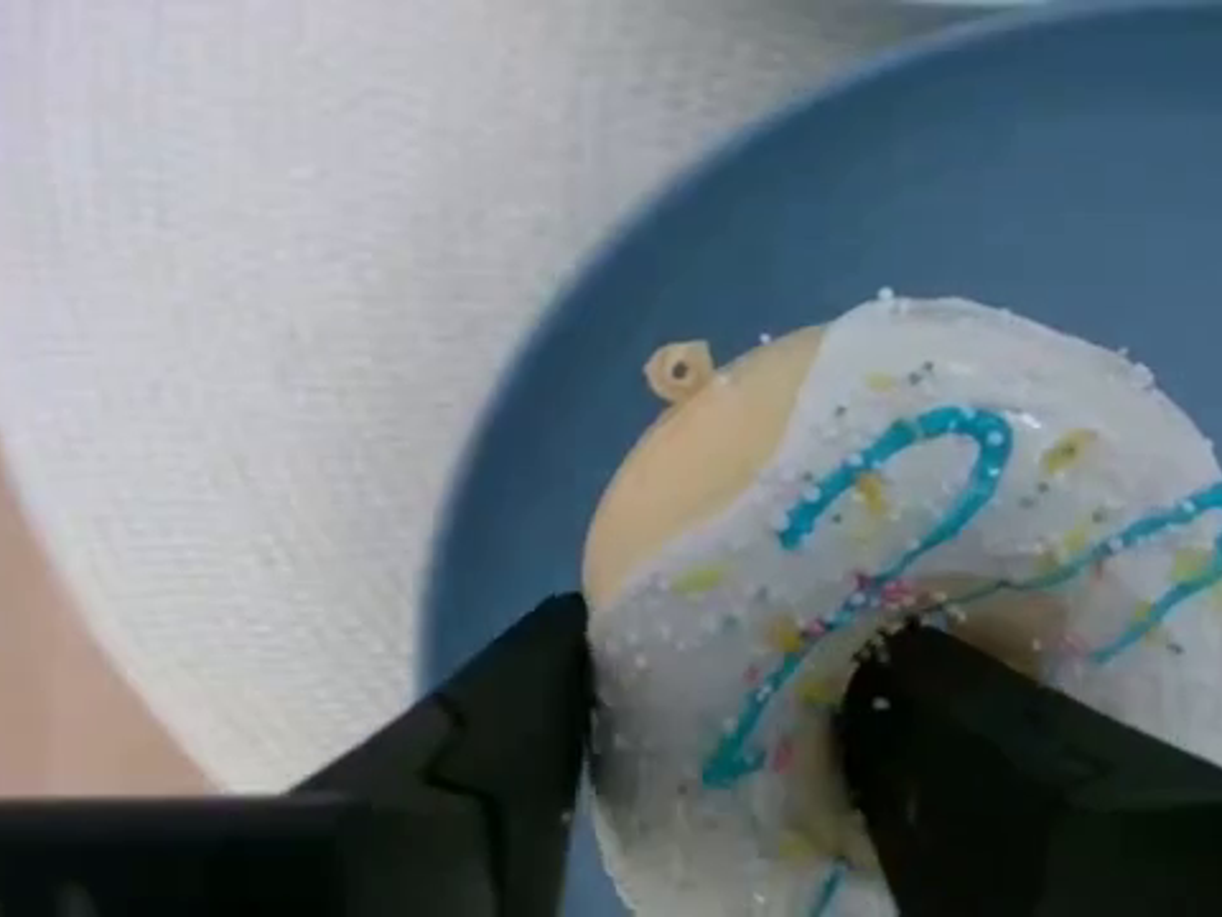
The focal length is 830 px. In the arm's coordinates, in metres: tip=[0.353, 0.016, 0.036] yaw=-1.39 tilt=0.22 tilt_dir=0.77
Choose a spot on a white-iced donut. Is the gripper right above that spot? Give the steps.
White-iced donut: at (950, 561)
Going straight down, the gripper lands at: (698, 610)
Gap right in the picture ≈ 0.025 m
Gap up in the picture ≈ 0.015 m
Picture right, in the arm's axes = (cos(yaw), sin(yaw)) = (cos(-1.39), sin(-1.39)) = (0.180, -0.984)
Picture up, in the arm's axes = (-sin(yaw), cos(yaw)) = (0.984, 0.180)
Move = gap right * picture right + gap up * picture up = 0.025 * (0.180, -0.984) + 0.015 * (0.984, 0.180) = (0.019, -0.022) m
Target = tip + move = (0.353, 0.016) + (0.019, -0.022) = (0.372, -0.006) m
Length of the move = sqrt(0.019^2 + (-0.022)^2) = 0.029 m
Lined up (within 0.02 m)? 0.029 >= 0.02, so no
